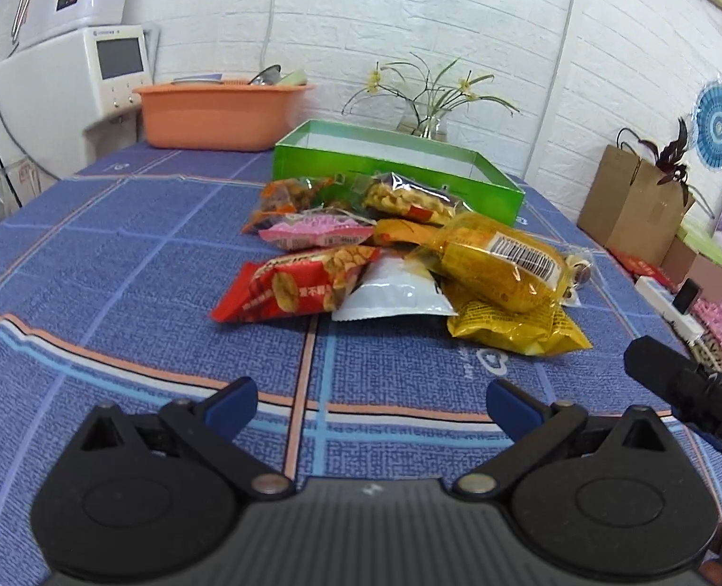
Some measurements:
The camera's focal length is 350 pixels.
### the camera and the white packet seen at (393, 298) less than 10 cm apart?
no

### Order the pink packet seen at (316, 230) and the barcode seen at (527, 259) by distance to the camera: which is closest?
I'd say the barcode.

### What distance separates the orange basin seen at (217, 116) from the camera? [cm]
It's about 48.7 cm away.

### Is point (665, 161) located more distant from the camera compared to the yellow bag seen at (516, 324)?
yes

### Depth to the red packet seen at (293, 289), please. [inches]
That's 8.0 in.

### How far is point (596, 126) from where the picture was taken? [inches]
It's 26.8 in away.

